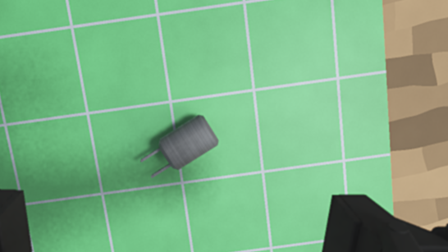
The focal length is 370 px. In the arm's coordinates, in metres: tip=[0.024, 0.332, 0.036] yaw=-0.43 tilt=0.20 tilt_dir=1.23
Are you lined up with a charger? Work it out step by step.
Charger: at (185, 144)
Going straight down, the gripper lands at: (183, 158)
Offset right in the picture ≈ 0.001 m
Offset up in the picture ≈ 0.009 m
Picture right, in the arm's axes = (cos(yaw), sin(yaw)) = (cos(-0.43), sin(-0.43)) = (0.909, -0.417)
Picture up, in the arm's axes = (-sin(yaw), cos(yaw)) = (0.417, 0.909)
Move = offset right × picture right + offset up × picture up = 0.001 × (0.909, -0.417) + 0.009 × (0.417, 0.909) = (0.005, 0.008) m
Target = tip + move = (0.024, 0.332) + (0.005, 0.008) = (0.029, 0.340) m
Distance to move = √(0.005² + 0.008²) = 0.009 m
Lined up (within 0.02 m)? 0.009 < 0.02, so yes
